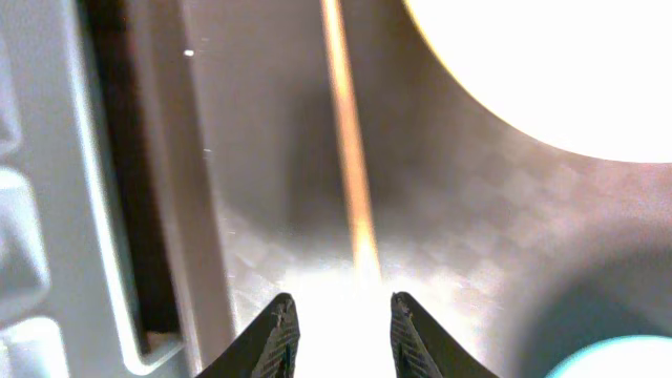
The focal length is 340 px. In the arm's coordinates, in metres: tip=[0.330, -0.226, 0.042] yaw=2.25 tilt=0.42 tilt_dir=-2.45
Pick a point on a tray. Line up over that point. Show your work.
Tray: pixel (37, 268)
Going straight down, the gripper lands at: (336, 266)
Error right in the picture ≈ -0.079 m
Error up in the picture ≈ 0.011 m
Picture right, in the arm's axes = (cos(yaw), sin(yaw)) = (cos(2.25), sin(2.25)) = (-0.628, 0.778)
Picture up, in the arm's axes = (-sin(yaw), cos(yaw)) = (-0.778, -0.628)
Move = error right * picture right + error up * picture up = -0.079 * (-0.628, 0.778) + 0.011 * (-0.778, -0.628) = (0.041, -0.068) m
Goal = tip + move = (0.330, -0.226) + (0.041, -0.068) = (0.371, -0.294) m
Length of the move = sqrt(0.041^2 + (-0.068)^2) = 0.079 m
Lined up before the move (within 0.02 m)? 0.079 >= 0.02, so no
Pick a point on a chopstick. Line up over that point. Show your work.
Chopstick: pixel (349, 137)
Going straight down, the gripper lands at: (336, 266)
Error right in the picture ≈ 0.004 m
Error up in the picture ≈ 0.053 m
Picture right, in the arm's axes = (cos(yaw), sin(yaw)) = (cos(2.25), sin(2.25)) = (-0.628, 0.778)
Picture up, in the arm's axes = (-sin(yaw), cos(yaw)) = (-0.778, -0.628)
Move = error right * picture right + error up * picture up = 0.004 * (-0.628, 0.778) + 0.053 * (-0.778, -0.628) = (-0.044, -0.030) m
Goal = tip + move = (0.330, -0.226) + (-0.044, -0.030) = (0.286, -0.256) m
Length of the move = sqrt((-0.044)^2 + (-0.030)^2) = 0.053 m
Lined up before the move (within 0.02 m)? 0.053 >= 0.02, so no
